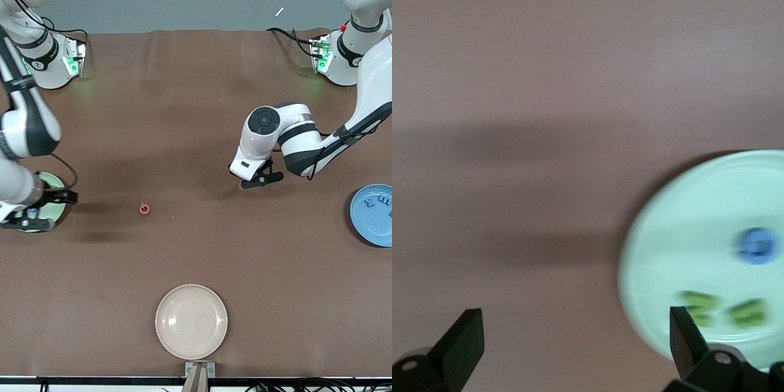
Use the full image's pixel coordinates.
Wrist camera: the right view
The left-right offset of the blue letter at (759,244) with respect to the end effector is 14.7cm to the right.
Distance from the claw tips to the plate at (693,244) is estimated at 14.0cm.
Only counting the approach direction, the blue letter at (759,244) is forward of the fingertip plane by 10.0cm.
